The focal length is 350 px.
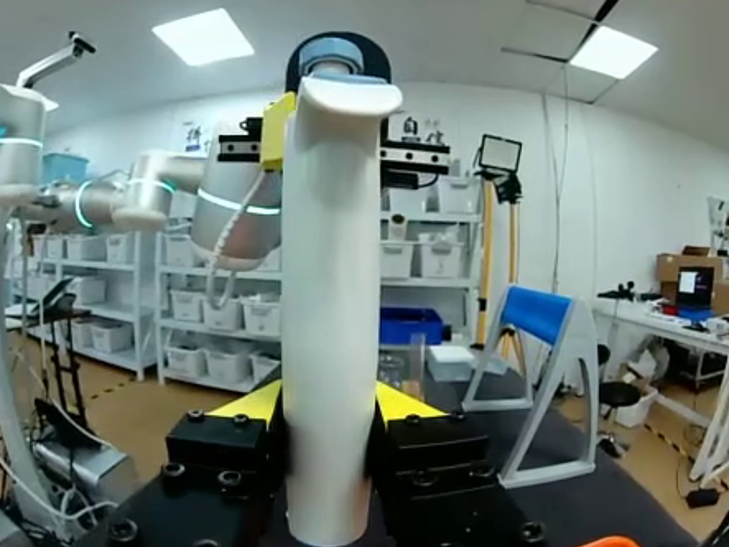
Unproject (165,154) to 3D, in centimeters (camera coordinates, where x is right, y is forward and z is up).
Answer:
(-47.9, 70.8, 28.9)

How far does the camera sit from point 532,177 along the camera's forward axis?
8.704 feet

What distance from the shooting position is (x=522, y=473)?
0.403 meters

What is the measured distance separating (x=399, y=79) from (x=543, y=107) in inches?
53.86

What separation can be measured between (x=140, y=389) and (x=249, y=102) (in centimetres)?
264.2

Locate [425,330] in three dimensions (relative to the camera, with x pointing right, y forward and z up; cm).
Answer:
(38.4, 214.4, -35.5)

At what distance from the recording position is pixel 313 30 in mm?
1968

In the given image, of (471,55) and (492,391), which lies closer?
(492,391)

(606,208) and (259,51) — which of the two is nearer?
(259,51)

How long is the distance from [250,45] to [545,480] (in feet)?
9.318

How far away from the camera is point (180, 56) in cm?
208.7

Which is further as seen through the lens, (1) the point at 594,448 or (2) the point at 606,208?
(2) the point at 606,208

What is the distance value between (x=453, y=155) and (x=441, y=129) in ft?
0.813

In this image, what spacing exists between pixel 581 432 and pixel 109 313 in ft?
10.550

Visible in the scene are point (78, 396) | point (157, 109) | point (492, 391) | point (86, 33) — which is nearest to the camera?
point (492, 391)

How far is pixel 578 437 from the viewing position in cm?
50.1

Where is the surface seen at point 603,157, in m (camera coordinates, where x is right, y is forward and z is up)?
(2.310, 2.606, 1.053)

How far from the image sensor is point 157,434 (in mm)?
1627

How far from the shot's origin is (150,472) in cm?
127.0

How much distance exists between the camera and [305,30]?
196.5cm

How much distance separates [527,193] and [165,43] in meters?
3.145

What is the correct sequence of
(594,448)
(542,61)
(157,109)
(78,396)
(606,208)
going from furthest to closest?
(157,109) > (606,208) > (542,61) > (78,396) > (594,448)

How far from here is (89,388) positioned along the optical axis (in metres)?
1.954
